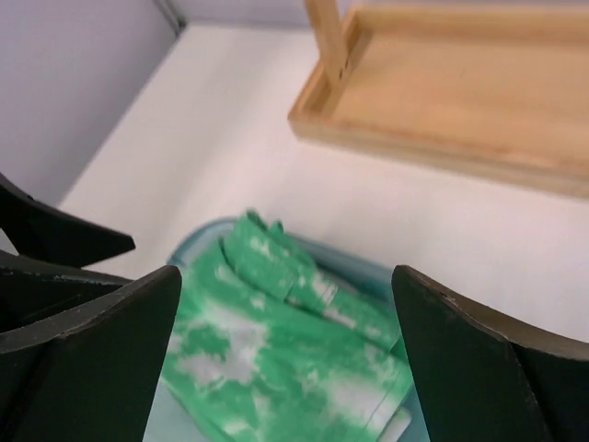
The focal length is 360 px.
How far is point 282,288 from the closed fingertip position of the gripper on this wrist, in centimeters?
19.7

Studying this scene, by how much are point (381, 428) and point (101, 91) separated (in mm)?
791

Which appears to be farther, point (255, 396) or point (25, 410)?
point (255, 396)

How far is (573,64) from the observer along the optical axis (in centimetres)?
45.4

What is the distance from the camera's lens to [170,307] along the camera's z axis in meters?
0.14

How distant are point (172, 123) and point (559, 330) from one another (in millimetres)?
646

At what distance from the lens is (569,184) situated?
37.6 centimetres

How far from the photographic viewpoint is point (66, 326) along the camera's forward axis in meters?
0.08

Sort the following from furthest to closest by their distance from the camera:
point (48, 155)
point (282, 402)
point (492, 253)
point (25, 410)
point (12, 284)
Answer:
1. point (48, 155)
2. point (492, 253)
3. point (282, 402)
4. point (12, 284)
5. point (25, 410)

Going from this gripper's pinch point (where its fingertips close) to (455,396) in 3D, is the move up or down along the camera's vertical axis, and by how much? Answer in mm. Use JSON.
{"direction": "down", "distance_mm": 25}

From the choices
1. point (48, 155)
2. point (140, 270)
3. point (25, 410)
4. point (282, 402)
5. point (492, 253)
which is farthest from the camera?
point (48, 155)

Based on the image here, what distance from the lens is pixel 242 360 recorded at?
1.187 feet

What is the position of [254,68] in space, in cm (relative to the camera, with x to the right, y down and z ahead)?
(-7.3, -28.4, 65.7)

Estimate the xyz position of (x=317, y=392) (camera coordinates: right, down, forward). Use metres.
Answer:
(0.021, 0.158, 0.336)

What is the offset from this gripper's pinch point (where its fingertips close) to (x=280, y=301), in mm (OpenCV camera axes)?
(-10, 54, 196)

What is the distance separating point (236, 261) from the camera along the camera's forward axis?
362 mm

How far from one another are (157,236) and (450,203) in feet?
1.39

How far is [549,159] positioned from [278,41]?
502 millimetres

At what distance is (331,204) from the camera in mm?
485

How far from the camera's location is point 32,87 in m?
0.64

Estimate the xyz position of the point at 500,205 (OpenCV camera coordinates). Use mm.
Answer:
(239, -21, 415)

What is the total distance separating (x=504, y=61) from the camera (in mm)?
488

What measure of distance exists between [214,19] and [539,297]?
30.70 inches

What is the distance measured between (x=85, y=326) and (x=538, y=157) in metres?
0.43

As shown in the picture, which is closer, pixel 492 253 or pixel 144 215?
pixel 492 253

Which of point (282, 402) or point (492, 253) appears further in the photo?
point (492, 253)

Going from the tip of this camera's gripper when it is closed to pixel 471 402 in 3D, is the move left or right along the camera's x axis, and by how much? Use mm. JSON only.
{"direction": "right", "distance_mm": 46}
